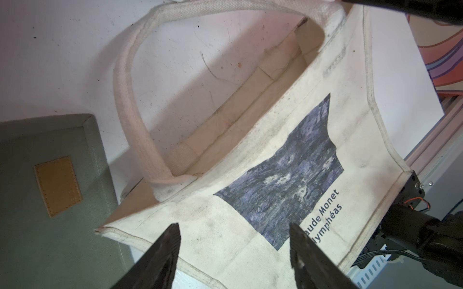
Operator: When the gripper slides sideways to push the white handle strap at (323, 12), which side of the gripper leads, left or right, from the camera's view?
Robot: right
Operator: If this image were displayed mirrored, would the white handle strap at (323, 12) show up on the right or left half?
Robot: left
